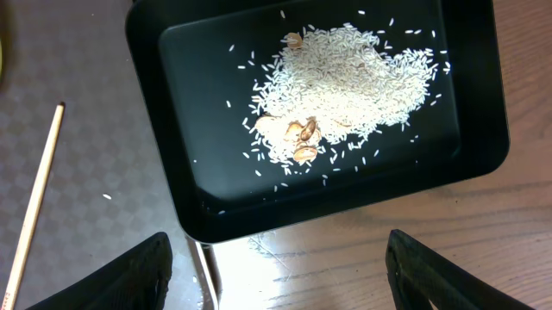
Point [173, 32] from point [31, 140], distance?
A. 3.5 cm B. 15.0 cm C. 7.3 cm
B. 15.0 cm
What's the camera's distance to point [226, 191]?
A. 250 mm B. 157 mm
A. 250 mm
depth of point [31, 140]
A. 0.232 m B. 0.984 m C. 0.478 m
A. 0.232 m
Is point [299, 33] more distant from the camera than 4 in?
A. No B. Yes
B. Yes
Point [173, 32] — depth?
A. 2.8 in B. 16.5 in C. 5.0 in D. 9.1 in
D. 9.1 in
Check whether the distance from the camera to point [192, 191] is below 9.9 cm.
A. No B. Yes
A. No
